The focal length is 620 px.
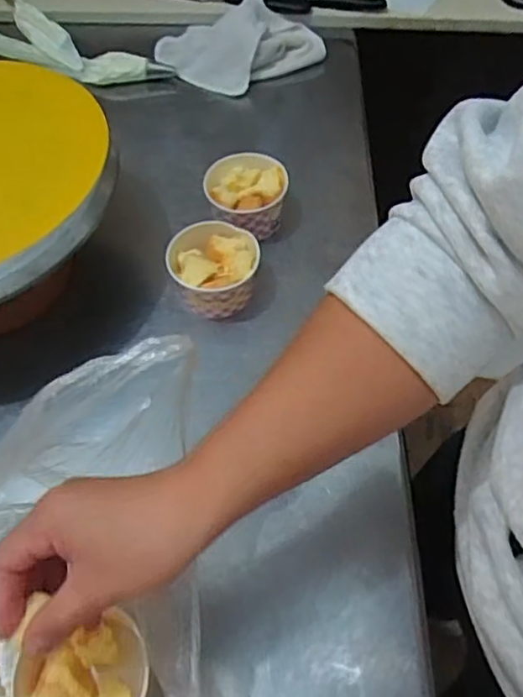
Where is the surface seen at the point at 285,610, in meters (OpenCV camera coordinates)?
(0.017, 0.185, 0.451)

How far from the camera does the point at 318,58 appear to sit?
81.5 centimetres

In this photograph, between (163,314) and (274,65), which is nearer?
(163,314)

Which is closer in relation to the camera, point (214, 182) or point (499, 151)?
point (499, 151)

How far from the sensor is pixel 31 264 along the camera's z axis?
0.452 m

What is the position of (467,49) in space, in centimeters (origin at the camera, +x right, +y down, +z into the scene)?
(28.5, -41.4, 85.8)

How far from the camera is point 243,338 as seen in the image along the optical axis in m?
0.573

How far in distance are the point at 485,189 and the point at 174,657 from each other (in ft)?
0.998

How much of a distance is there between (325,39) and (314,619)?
0.712 meters

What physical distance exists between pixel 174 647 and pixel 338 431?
0.577 ft

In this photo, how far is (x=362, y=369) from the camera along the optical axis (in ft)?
0.994

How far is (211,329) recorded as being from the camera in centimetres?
57.5

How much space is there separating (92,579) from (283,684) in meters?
0.190

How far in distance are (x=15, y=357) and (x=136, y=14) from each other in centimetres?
56.2

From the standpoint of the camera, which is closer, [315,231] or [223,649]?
[223,649]

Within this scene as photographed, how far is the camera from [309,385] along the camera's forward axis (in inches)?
11.93

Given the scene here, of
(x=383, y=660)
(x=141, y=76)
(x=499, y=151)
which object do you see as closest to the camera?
(x=499, y=151)

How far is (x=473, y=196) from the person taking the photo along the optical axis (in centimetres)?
27.8

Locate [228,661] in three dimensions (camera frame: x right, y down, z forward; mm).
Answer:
(-23, 210, 431)

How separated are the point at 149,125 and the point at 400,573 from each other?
22.32 inches

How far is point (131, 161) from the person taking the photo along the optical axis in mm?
695

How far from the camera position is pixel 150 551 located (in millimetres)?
306

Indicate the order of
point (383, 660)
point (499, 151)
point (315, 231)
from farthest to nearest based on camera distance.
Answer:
point (315, 231) > point (383, 660) > point (499, 151)
